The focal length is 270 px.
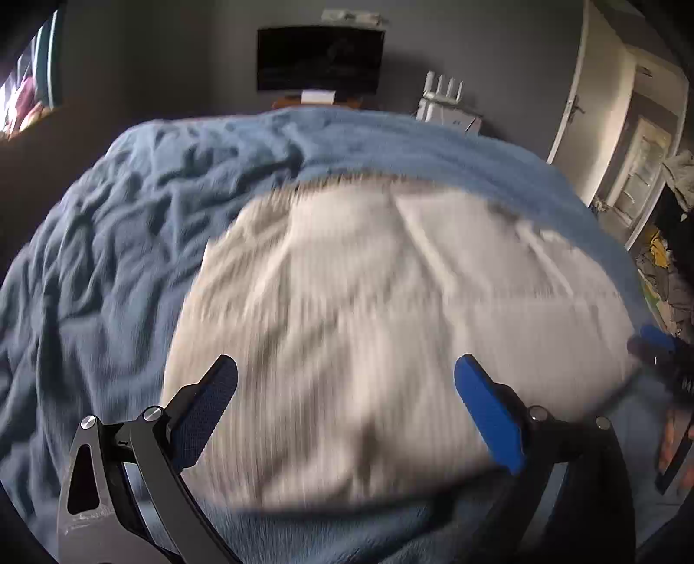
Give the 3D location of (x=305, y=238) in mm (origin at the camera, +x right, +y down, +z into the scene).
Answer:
(-33, -37, 212)

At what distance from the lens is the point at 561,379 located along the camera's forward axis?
0.131 meters

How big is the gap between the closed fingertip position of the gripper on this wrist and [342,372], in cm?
1.7

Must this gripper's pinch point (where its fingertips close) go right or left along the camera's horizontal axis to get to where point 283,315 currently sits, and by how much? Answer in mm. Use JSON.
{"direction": "left", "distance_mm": 39}

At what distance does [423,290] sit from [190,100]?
1.921 meters

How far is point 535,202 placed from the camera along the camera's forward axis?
18.87 inches

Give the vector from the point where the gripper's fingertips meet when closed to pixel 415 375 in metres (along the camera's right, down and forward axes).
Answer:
(0.038, 0.016, 0.007)

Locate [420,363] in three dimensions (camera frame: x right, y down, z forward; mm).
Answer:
(42, 45, 142)

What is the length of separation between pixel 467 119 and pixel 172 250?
1693 millimetres

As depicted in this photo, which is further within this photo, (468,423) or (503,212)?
(503,212)

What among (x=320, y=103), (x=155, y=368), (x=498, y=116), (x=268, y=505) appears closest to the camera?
(x=268, y=505)

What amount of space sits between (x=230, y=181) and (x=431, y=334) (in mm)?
412

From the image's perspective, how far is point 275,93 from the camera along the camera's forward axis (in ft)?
4.170

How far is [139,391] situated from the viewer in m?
0.176

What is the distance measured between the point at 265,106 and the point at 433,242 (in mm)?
1655

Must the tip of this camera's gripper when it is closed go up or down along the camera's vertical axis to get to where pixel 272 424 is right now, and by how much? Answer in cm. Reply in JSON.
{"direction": "down", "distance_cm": 3.7}

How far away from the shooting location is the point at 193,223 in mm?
332

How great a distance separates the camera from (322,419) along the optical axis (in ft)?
0.411

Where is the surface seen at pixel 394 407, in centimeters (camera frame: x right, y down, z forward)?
(2.5, 6.5, 12.8)

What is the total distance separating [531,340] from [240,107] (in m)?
1.822

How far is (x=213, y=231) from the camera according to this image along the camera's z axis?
331 mm

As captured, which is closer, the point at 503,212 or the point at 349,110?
the point at 503,212

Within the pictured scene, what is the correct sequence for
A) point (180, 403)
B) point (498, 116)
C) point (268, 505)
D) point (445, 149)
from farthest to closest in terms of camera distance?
point (498, 116), point (445, 149), point (268, 505), point (180, 403)

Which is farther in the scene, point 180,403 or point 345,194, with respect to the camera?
point 345,194

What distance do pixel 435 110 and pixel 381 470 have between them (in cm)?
169.0

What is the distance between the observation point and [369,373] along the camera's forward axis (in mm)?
140

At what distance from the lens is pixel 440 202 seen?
234 millimetres
